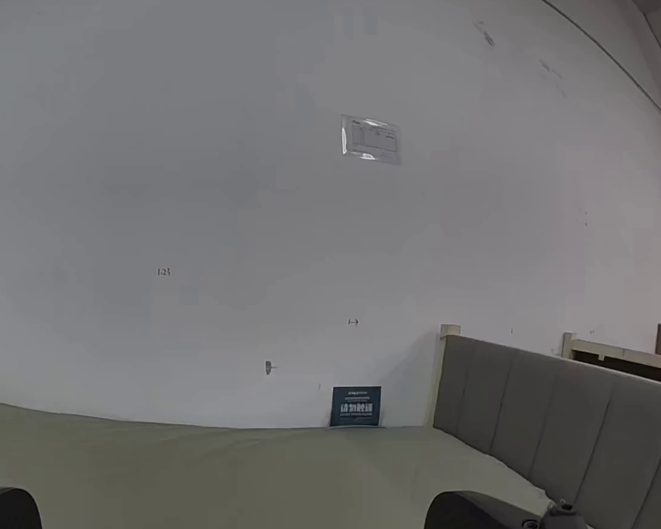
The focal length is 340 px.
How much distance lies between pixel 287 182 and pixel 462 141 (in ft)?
2.53

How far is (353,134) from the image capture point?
1174 millimetres

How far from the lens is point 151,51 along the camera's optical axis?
96.9cm

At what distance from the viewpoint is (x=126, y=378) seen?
86.4 cm

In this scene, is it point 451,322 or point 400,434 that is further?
point 451,322

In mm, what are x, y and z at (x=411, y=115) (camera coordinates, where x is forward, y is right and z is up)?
(1261, 336, 575)

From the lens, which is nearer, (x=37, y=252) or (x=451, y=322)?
(x=37, y=252)

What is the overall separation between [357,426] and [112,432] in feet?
2.55

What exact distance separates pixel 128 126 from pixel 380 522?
4.141ft

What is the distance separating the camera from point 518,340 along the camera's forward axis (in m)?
1.36

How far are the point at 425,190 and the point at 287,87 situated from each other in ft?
1.97

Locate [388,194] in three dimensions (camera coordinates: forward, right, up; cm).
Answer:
(119.5, 20.7, 24.5)

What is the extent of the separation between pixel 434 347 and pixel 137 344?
1.01 meters

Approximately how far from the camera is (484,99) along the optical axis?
140.4cm

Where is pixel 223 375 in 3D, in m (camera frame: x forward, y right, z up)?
(0.966, -0.319, -0.338)

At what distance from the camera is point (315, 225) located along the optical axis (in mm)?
1101

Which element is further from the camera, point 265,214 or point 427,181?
point 427,181

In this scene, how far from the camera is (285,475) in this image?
65.6cm

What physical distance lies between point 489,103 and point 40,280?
1.92m

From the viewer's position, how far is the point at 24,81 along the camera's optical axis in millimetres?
806

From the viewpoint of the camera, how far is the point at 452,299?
124.7 centimetres
